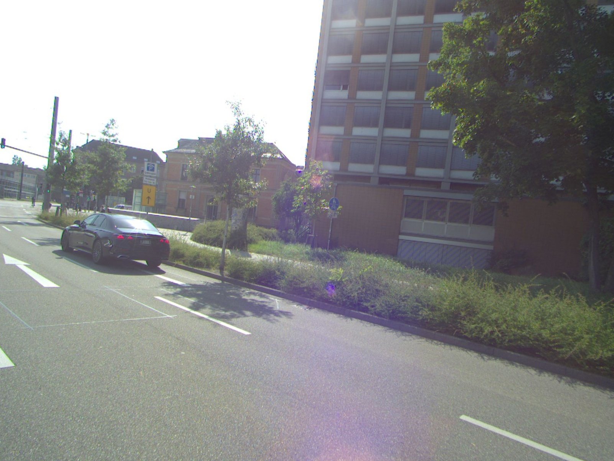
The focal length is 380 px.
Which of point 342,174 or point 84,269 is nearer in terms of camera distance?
point 84,269

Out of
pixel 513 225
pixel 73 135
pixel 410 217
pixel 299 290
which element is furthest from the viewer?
pixel 73 135

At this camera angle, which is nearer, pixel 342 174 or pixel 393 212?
pixel 393 212

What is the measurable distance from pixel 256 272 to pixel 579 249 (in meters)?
20.3

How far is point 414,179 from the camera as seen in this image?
37.1 metres

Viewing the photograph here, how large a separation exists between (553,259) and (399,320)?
1931cm

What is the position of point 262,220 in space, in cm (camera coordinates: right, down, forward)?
(-643, -141, 5516)

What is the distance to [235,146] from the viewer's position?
12.1 metres

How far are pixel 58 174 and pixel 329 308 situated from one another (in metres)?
28.2

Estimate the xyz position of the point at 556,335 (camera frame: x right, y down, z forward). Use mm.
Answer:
(3937, 1601, 5921)

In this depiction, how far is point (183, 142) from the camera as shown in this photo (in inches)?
2467

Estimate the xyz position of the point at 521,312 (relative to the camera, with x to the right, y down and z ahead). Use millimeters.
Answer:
(3940, 1451, 6909)

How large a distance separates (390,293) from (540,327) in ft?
9.14

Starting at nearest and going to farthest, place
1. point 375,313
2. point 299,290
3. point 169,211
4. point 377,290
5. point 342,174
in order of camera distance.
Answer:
point 375,313, point 377,290, point 299,290, point 342,174, point 169,211

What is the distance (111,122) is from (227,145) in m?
12.6

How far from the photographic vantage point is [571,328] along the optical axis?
19.5 feet

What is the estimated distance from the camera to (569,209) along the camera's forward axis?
22.1 meters

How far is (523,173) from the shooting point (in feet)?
39.0

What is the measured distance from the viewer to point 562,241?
72.6ft

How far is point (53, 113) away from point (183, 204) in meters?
25.9

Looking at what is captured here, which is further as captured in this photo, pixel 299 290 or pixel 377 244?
pixel 377 244

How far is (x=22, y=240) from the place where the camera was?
1475 cm

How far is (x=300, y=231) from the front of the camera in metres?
38.7
